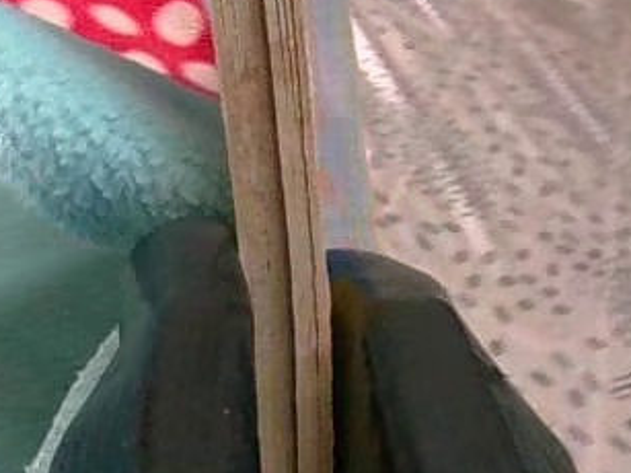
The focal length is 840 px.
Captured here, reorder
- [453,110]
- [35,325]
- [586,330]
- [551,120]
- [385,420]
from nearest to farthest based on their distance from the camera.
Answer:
[385,420], [35,325], [586,330], [453,110], [551,120]

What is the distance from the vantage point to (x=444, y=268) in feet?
1.03

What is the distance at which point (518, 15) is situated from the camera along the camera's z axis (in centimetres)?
56.7

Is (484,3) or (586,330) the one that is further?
(484,3)

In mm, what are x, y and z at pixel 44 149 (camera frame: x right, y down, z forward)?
(-40, -13, 119)

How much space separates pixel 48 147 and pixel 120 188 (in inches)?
0.58

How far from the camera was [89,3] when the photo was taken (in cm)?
30.5

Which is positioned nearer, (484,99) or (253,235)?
(253,235)

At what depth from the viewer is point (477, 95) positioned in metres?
0.44

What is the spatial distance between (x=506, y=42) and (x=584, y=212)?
6.18 inches

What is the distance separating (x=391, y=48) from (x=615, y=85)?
0.20 meters

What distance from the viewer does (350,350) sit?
2.97 inches

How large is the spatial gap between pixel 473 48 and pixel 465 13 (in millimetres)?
46

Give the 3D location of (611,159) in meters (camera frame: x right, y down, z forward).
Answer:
(0.157, -0.041, 0.464)

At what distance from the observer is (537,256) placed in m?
0.35

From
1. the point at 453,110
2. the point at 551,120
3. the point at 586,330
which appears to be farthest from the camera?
the point at 551,120

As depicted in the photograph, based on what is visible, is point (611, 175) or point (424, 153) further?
point (611, 175)

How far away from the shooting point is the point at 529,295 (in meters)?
0.33

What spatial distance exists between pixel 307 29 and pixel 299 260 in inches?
0.96

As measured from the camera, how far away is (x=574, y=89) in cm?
51.7

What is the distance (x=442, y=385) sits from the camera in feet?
0.22

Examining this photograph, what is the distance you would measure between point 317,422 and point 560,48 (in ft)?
1.71

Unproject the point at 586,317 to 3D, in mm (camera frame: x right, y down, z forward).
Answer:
(105, 32, 339)
